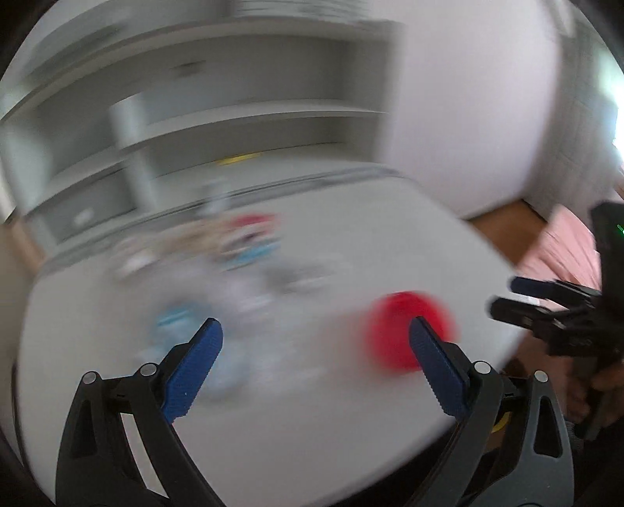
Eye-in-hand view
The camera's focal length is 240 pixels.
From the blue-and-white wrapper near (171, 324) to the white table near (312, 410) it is 13.4 cm.
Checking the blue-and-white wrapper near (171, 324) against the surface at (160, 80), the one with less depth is the blue-and-white wrapper near (171, 324).
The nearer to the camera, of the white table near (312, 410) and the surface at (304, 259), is the white table near (312, 410).
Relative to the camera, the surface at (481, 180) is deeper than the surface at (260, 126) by 74.2 cm.
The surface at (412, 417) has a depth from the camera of 15.9 cm.
